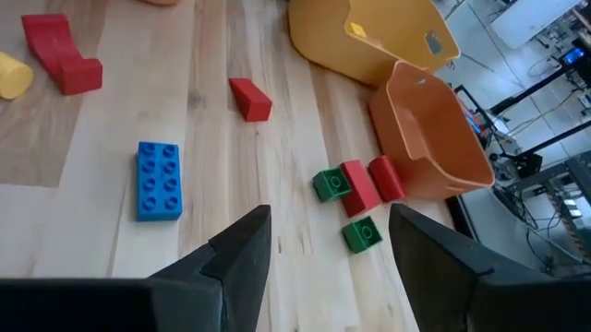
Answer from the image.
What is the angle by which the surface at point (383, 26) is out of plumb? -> 9 degrees
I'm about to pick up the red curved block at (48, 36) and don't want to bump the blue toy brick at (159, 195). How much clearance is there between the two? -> 7 centimeters
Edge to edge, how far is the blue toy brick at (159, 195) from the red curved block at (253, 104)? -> 10 centimeters
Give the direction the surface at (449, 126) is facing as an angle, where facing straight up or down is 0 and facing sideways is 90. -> 82 degrees
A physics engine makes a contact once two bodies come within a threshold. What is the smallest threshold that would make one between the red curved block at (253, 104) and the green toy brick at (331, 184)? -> 9 centimeters
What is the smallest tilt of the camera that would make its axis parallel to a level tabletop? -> 47 degrees
